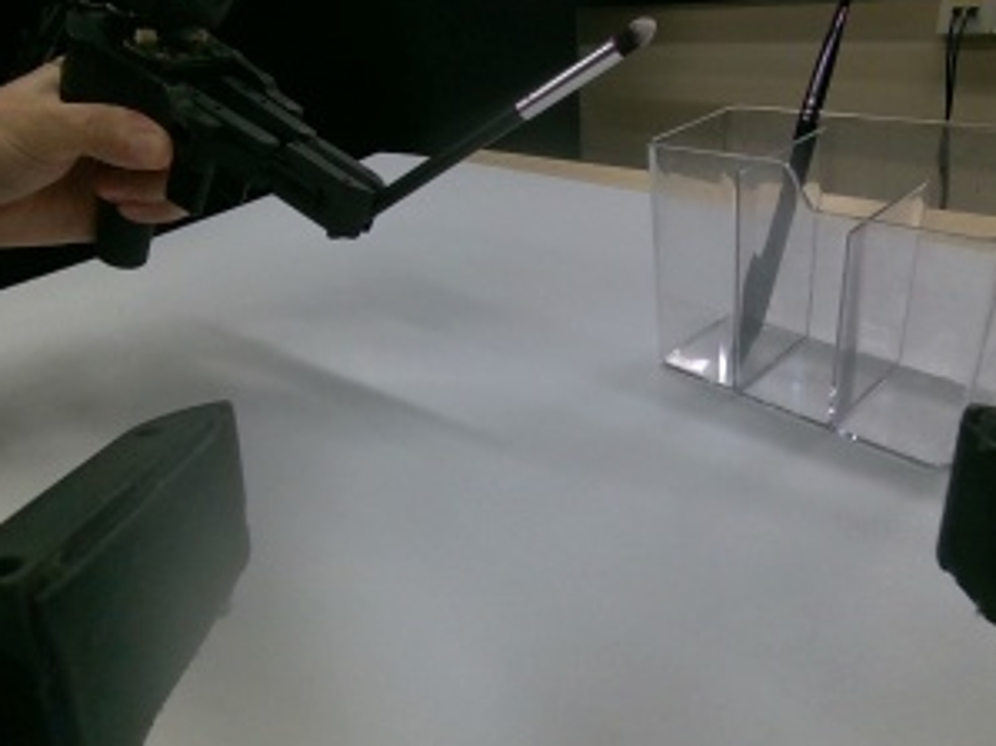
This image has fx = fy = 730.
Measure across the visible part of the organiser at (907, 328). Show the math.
Physical size ~ 11.6 cm
Edge pixels: (840, 431), (864, 119)
Size in pixels = sqrt((864 - 840)**2 + (431 - 119)**2) = 313 px
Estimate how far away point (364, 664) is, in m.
0.213
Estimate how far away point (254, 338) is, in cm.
40.5
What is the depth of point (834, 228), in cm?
23.3
